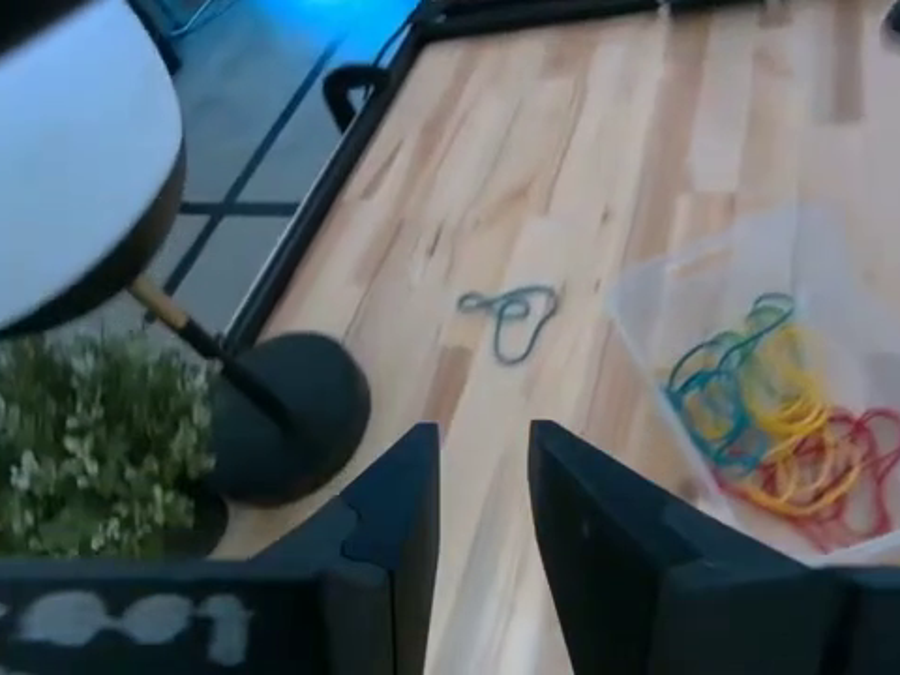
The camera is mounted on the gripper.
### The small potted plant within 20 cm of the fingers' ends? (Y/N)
N

